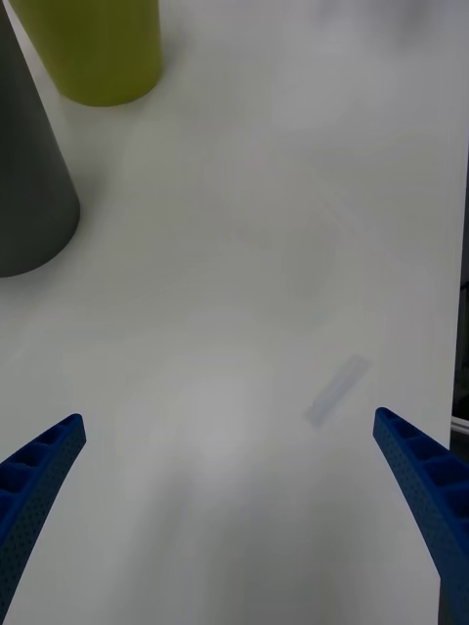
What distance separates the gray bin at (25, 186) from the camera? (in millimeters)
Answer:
Depth: 333 millimeters.
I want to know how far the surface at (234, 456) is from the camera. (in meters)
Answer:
The surface at (234, 456) sits about 0.345 meters away.
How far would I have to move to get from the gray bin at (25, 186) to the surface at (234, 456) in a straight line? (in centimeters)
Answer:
Best guess: 30.2 centimeters.
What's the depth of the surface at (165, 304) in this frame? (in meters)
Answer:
0.404 meters or so.
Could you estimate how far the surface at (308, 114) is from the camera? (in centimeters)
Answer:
Around 51.9 centimeters.
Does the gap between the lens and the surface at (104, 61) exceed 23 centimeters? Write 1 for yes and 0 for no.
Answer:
1
